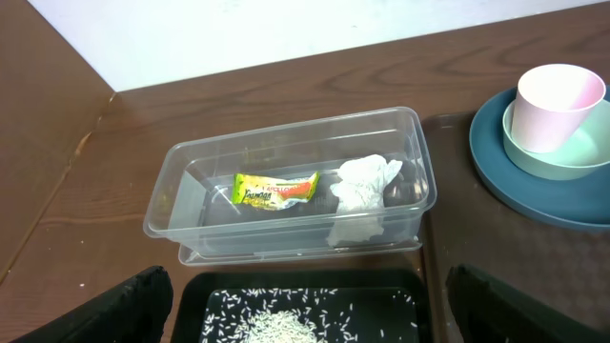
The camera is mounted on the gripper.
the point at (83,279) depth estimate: 455 millimeters.
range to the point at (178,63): 667 millimeters.
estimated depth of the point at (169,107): 652 millimeters.
